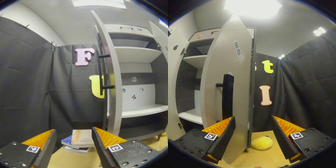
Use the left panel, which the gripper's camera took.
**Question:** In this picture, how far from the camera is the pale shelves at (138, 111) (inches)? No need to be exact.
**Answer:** Looks like 17 inches.

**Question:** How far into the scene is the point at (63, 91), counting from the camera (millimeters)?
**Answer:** It's roughly 995 millimeters from the lens.

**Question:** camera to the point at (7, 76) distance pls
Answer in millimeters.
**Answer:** The camera is 470 millimeters from the point at (7, 76).

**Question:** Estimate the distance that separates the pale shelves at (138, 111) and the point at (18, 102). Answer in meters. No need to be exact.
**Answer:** About 0.97 meters apart.

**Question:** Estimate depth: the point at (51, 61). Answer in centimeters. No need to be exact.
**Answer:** Approximately 112 centimeters.

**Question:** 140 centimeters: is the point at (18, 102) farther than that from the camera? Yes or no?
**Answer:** no

